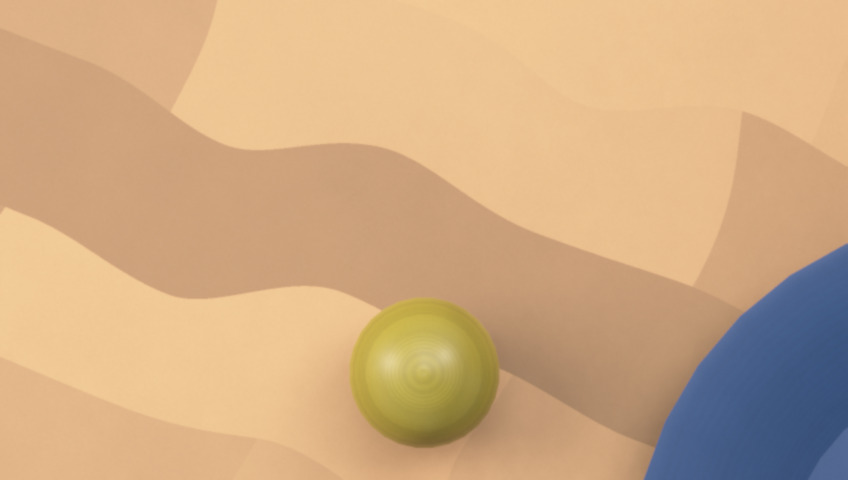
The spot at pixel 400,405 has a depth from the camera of 470 mm.
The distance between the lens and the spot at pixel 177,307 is 506 mm.
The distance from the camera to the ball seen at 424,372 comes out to 468 mm.
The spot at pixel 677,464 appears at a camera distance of 487 mm.
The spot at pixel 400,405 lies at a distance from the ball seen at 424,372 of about 10 mm.
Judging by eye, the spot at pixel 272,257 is 506 mm from the camera.
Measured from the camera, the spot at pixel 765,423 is 491 mm away.
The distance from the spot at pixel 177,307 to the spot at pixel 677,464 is 129 mm.
